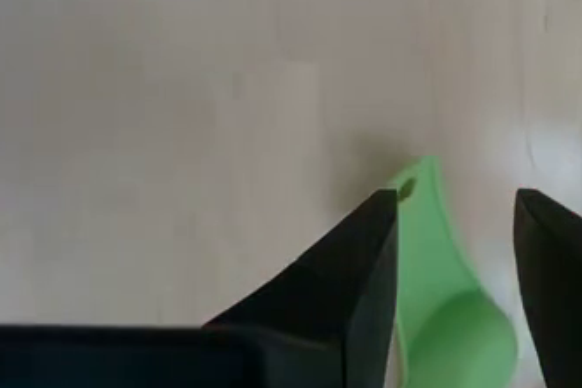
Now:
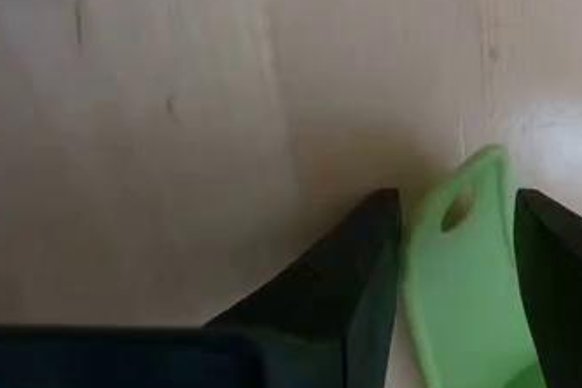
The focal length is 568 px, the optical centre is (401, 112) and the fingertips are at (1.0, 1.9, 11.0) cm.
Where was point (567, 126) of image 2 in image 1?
[490, 139]
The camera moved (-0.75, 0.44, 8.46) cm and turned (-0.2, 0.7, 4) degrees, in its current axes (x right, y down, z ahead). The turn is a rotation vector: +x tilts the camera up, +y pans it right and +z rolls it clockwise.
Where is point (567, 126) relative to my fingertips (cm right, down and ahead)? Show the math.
Same point in image 1: (490, 139)
Lens distortion: small
With the camera's turn undone = (490, 139) rotated by (0.2, -0.7, -4) degrees = (484, 131)
Parallax in x = 484 - 567 = -83 px
Pixels from centre = 484 - 401 = 83 px
Depth = (focal length · move right - pixels from centre · move ahead) / parallax = (568 · (-0.75) - 83 · 8.46) / (-83) = (-426 - 702.18) / (-83) = -1128.18 / (-83) = 13.6 cm
Right of the camera = (x - centre x) · depth / focal length = (567 - 401) · 13.6 / 568 = 4.0 cm
Down from the camera = (y - centre y) · depth / focal length = (126 - 112) · 13.6 / 568 = 0.3 cm
Offset = (right, down, depth) - fingertips = (4.0, 0.3, 13.6) - (1.0, 1.9, 11.0) = (3.0, -1.6, 2.6) cm
Would the fingertips close on that exact spot? no
